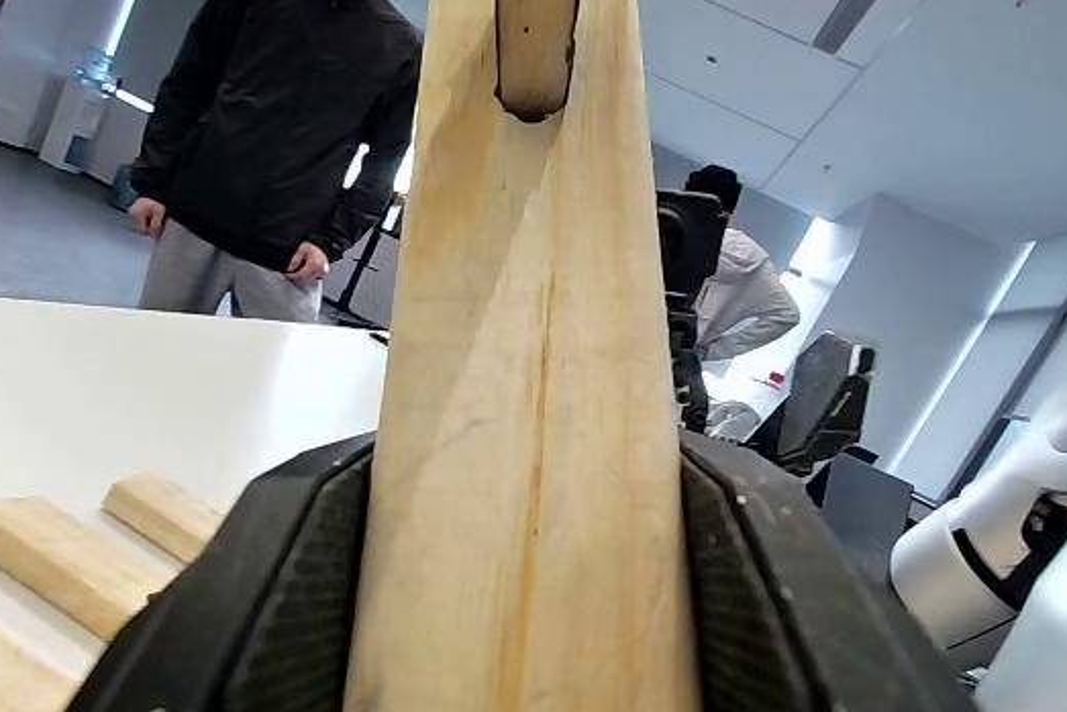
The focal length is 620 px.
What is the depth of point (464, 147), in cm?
9.9
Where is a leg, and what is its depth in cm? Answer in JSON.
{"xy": [188, 278], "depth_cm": 132.0}
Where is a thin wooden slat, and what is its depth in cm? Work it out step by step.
Location: (76, 568)
Edges: (34, 591), (80, 523)
Size in the image = sqrt((80 - 34)^2 + (591 - 523)^2) = 82 px
Actual size: about 3.8 cm
Depth = focal length * actual size / size in the image = 620 * 3.8 / 82 = 28.7 cm
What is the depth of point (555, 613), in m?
0.072
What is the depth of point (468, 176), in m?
0.097
